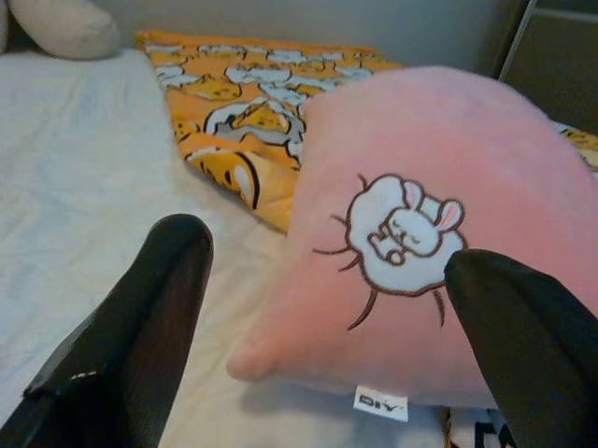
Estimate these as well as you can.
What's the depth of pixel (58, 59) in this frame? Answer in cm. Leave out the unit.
85

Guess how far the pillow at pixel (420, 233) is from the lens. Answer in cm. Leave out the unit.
22

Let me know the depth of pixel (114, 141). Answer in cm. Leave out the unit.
54

